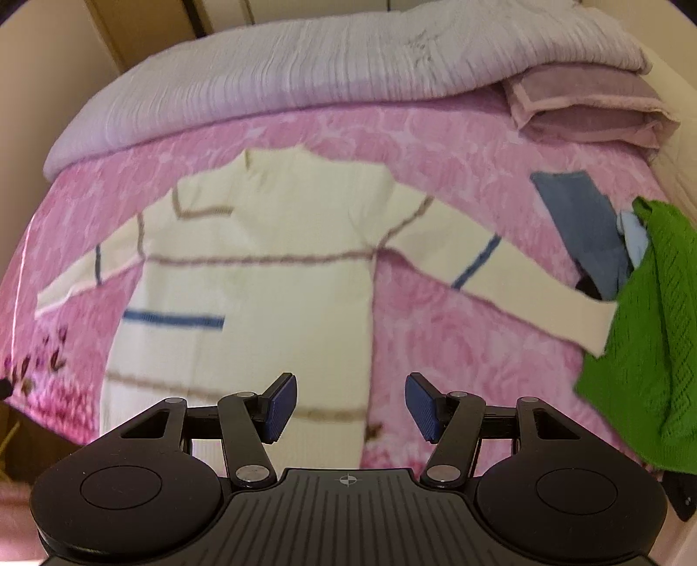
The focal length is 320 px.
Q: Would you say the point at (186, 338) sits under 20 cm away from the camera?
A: no
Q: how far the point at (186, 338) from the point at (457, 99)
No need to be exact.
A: Around 74 cm.
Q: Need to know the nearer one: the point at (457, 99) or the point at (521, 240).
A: Should be the point at (521, 240).
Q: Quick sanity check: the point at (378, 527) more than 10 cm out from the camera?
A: no
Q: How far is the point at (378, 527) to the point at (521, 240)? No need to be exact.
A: roughly 51 cm
